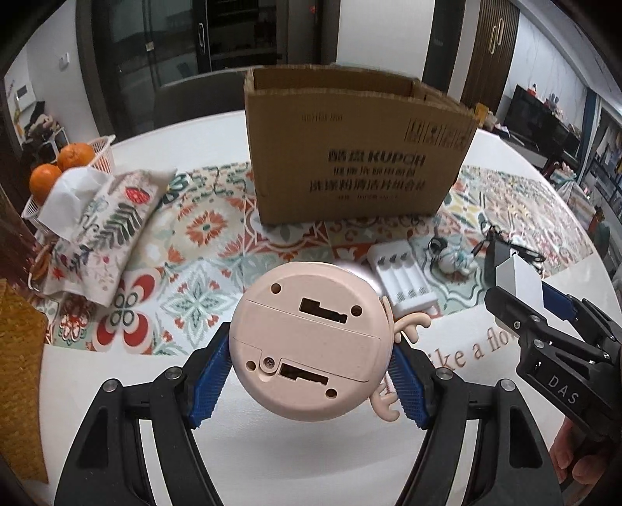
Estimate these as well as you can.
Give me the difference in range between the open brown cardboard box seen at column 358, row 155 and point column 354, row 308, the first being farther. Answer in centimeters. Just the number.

11.0

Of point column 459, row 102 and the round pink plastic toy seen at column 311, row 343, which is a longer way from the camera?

point column 459, row 102

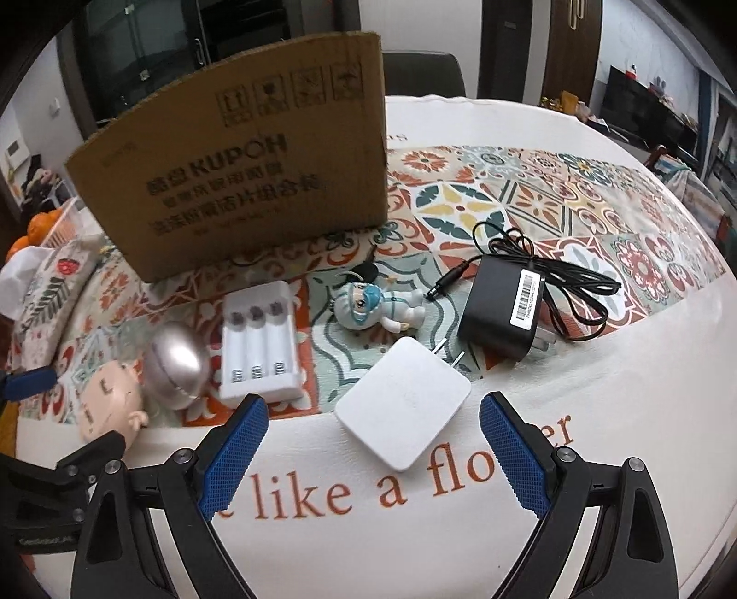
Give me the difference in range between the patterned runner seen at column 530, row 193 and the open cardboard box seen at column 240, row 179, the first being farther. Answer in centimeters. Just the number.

9.1

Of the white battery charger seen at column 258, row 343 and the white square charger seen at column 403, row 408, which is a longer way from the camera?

white battery charger

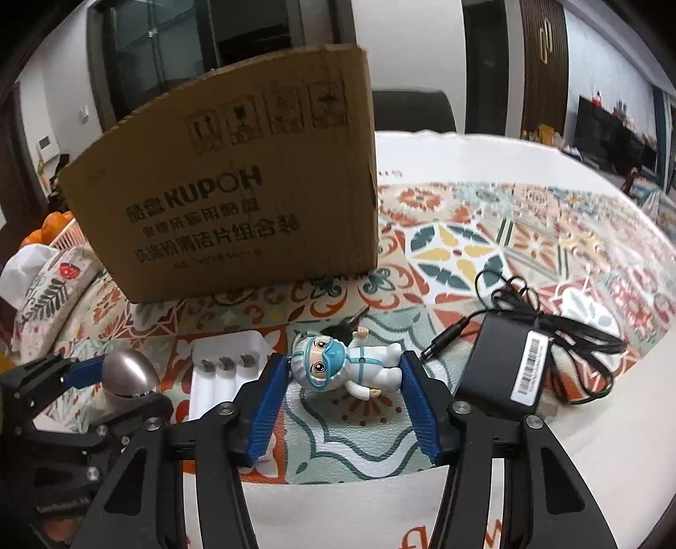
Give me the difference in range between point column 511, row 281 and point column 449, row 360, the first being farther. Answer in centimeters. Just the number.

3.4

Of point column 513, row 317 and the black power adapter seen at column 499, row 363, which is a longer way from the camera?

point column 513, row 317

